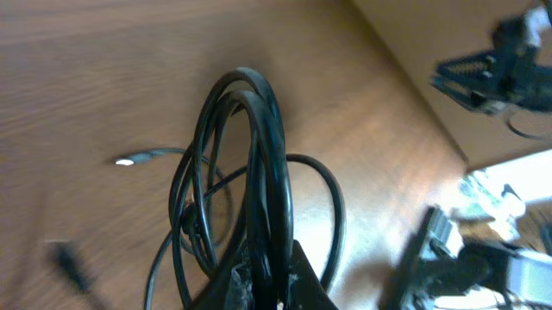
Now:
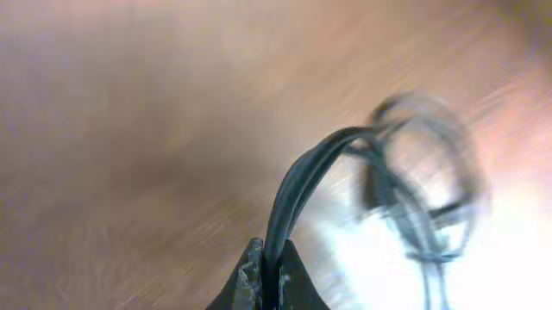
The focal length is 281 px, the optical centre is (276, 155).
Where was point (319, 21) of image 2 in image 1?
[215, 51]
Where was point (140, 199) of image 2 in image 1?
[108, 121]
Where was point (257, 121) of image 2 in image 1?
[171, 97]
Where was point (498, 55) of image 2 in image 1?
[334, 81]
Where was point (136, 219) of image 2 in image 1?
[106, 129]
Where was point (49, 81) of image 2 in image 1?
[65, 64]
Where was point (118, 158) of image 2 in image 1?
[98, 103]
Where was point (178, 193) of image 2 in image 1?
[127, 122]
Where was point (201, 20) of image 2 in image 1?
[145, 43]
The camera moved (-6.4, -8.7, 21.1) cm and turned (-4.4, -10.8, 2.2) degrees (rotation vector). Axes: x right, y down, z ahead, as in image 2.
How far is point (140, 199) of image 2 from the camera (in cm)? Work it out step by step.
Match in image 1: (108, 121)
Lens distortion: small
Without the rotation = (108, 121) rotated by (4.4, 10.8, -2.2) degrees = (171, 108)
Parallax in y = 108 - 199 = -91 px
Pixels from centre = 108 - 155 = -47 px
Depth = (focal length × move down - pixels from centre × move ahead) / parallax = (281 × (-8.7) - (-47) × 21.1) / (-91) = (-2444.7 - (-991.7)) / (-91) = -1453 / (-91) = 16.0 cm
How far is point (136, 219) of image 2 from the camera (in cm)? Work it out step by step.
Match in image 1: (106, 129)
Lens distortion: small
Without the rotation = (106, 129) rotated by (4.4, 10.8, -2.2) degrees = (169, 115)
Parallax in y = 115 - 219 = -104 px
Pixels from centre = 115 - 155 = -40 px
Depth = (focal length × move down - pixels from centre × move ahead) / parallax = (281 × (-8.7) - (-40) × 21.1) / (-104) = (-2444.7 - (-844)) / (-104) = -1600.7 / (-104) = 15.4 cm
